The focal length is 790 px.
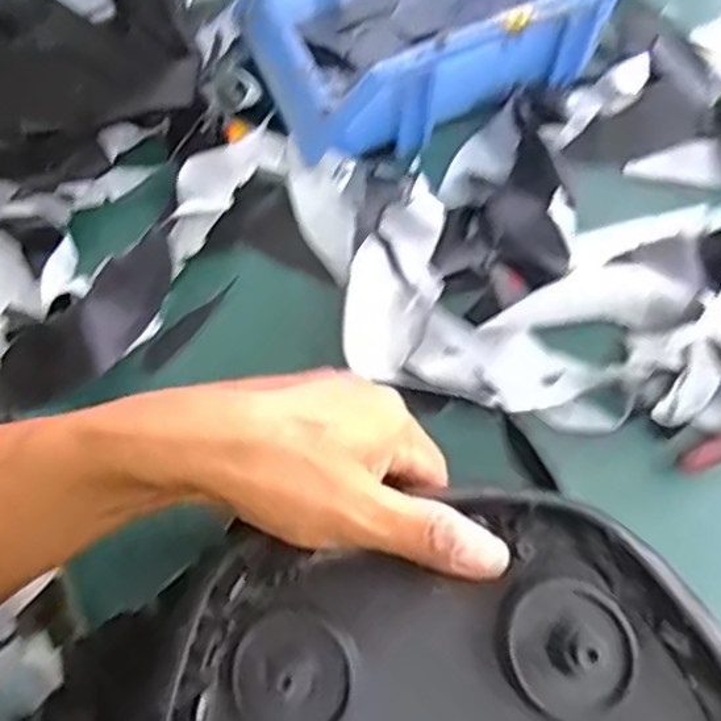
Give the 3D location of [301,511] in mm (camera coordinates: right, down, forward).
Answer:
(-21, 48, 275)

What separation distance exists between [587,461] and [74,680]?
1.029ft

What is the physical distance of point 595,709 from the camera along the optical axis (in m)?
0.29

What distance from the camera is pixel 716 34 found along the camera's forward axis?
451 millimetres

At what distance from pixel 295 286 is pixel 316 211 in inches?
1.63

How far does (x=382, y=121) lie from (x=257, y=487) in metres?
0.21

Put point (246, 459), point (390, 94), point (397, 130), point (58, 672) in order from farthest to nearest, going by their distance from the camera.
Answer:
point (58, 672) → point (397, 130) → point (390, 94) → point (246, 459)

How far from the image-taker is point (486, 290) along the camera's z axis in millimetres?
400

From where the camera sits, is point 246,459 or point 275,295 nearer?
point 246,459

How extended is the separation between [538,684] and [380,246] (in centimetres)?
18.7

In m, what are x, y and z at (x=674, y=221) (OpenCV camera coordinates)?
(0.148, -0.070, 0.400)

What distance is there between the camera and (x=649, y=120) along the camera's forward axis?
420 millimetres

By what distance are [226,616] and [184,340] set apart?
0.480ft

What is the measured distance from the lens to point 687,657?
0.938ft

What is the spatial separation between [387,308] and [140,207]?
0.16 m

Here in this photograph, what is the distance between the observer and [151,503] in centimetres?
28.8

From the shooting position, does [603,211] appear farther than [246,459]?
Yes

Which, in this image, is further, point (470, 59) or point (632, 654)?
point (470, 59)

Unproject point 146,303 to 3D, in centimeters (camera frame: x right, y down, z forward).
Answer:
(-10.8, -2.9, 38.5)

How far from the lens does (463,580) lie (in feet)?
0.98

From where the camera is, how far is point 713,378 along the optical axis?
0.38 meters

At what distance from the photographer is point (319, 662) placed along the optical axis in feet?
0.97

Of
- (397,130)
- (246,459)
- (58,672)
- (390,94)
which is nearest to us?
(246,459)
